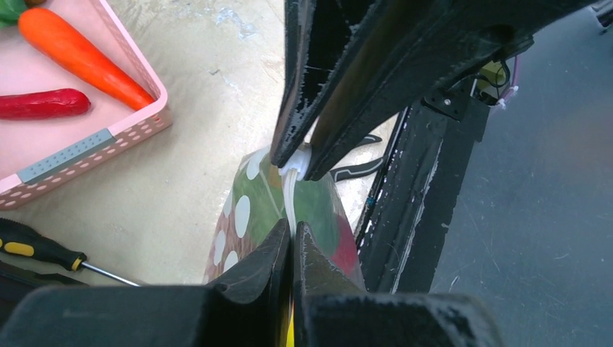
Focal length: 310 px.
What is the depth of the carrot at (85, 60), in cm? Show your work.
True size ~ 3.9 cm
Edges: (75, 75), (95, 47)
Size in pixels = sqrt((95 - 75)**2 + (75 - 47)**2) = 34 px
Depth = focal length * true size / size in pixels = 310 * 3.9 / 34 = 35.6 cm
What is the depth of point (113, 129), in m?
0.290
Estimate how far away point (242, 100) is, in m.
0.412
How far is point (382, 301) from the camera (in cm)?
3.2
